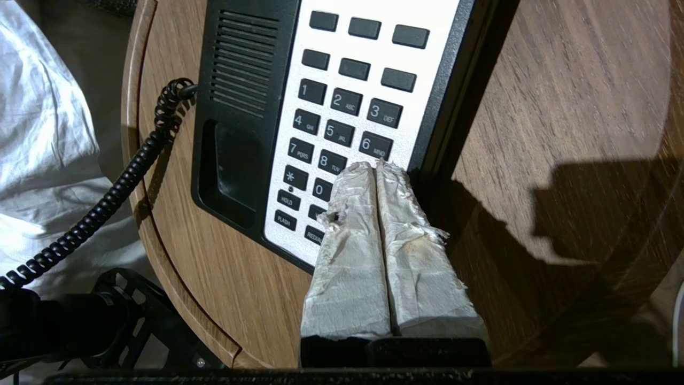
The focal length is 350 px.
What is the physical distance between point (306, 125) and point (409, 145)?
5.6 cm

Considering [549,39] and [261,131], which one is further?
[261,131]

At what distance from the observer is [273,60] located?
0.18 m

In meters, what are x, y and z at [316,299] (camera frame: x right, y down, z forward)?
(-0.006, 0.023, 0.075)

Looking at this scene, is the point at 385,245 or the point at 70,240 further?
the point at 70,240

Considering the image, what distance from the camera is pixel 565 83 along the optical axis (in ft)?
0.49

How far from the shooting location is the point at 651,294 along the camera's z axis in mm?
137

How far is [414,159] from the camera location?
14.7 cm

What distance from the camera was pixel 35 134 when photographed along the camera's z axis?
0.42 m

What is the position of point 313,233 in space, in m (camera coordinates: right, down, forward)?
(-0.016, 0.020, 0.185)

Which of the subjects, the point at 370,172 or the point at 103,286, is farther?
the point at 103,286

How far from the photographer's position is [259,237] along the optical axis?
0.21 meters

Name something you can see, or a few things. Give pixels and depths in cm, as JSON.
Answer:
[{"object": "white keypad", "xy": [342, 102], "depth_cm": 16.2}]

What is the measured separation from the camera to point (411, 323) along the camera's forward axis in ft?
0.23

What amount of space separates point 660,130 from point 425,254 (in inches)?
4.94

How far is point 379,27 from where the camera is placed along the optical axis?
5.76 inches

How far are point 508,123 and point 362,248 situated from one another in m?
0.12
